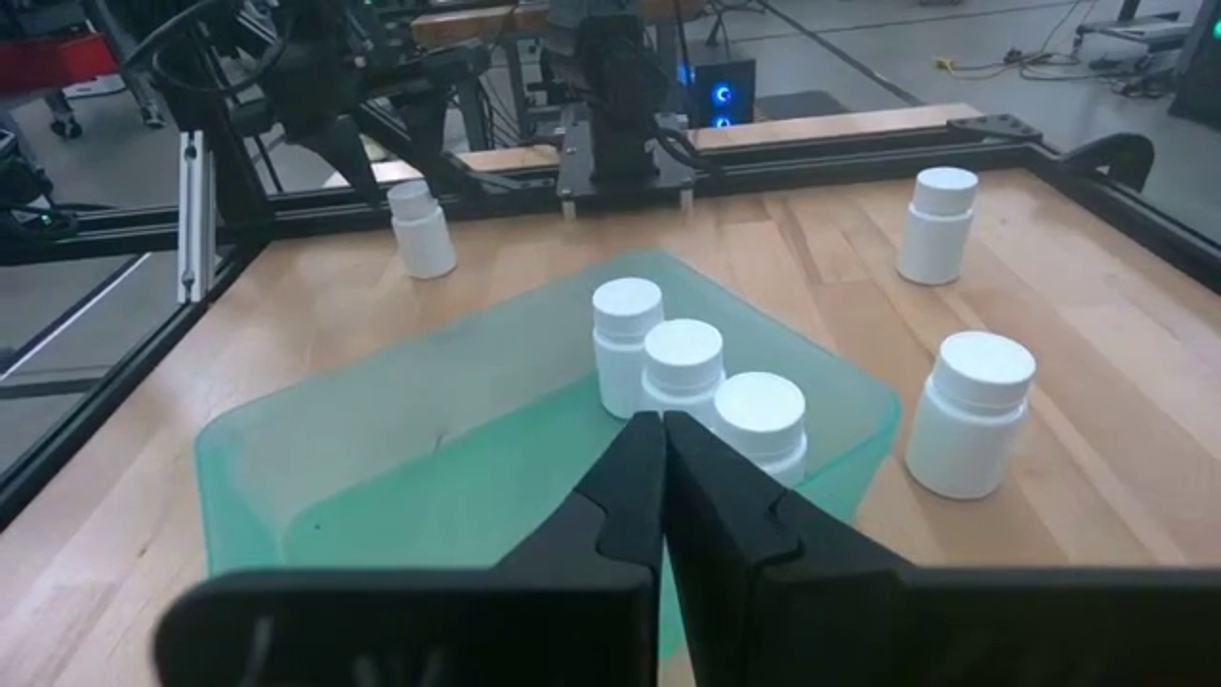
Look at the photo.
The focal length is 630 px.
| the plain white bottle at (x=977, y=384) end-to-end length (cm) | 7.7 |
| the teal basket or the plain white bottle at (x=977, y=384) nearer camera | plain white bottle |
